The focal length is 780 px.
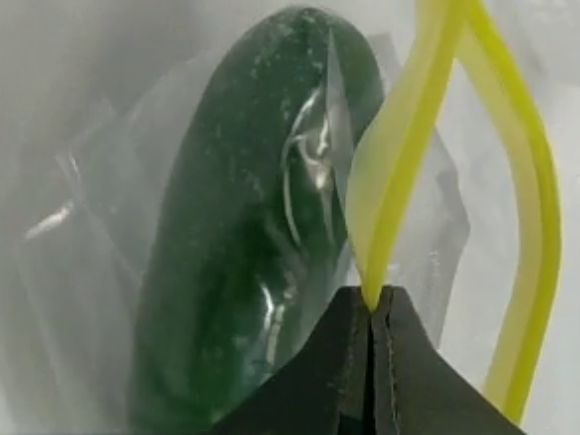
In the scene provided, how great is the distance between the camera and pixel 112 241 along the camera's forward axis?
0.22 metres

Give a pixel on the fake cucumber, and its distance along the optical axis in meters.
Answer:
(241,235), 0.156 meters

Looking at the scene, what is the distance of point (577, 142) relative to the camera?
1.322 feet

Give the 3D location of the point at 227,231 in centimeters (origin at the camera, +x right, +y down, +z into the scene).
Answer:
(-1.2, 0.3, 15.7)

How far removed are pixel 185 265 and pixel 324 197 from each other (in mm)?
32

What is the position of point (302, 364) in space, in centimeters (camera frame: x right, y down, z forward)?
(0.2, 1.9, 10.3)

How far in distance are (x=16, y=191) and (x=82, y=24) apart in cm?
4.7

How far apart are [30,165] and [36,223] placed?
1.5cm

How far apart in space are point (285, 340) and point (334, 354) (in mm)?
49

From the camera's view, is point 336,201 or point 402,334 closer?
point 402,334

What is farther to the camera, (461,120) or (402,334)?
(461,120)

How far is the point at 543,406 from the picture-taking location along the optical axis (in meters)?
0.39

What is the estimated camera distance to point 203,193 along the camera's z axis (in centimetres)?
16.3

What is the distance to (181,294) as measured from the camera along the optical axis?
16.2cm

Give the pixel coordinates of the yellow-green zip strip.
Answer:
(531,197)

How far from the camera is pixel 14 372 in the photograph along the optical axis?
200mm

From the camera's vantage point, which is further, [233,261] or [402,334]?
[233,261]

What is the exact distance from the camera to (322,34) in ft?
0.55

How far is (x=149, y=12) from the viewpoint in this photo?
223mm
